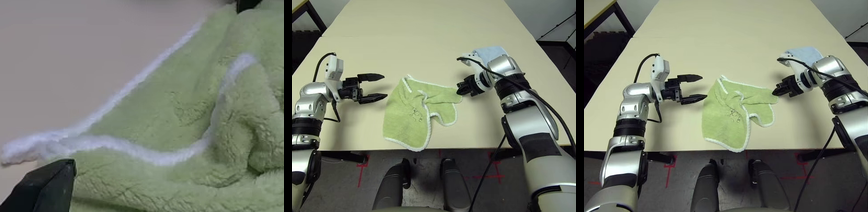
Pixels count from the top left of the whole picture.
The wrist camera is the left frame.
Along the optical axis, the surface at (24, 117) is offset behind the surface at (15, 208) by 0.194 meters.
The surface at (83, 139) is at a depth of 0.221 meters.
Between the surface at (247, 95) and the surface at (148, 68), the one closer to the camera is the surface at (247, 95).
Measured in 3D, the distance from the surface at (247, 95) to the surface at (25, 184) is 0.145 meters.
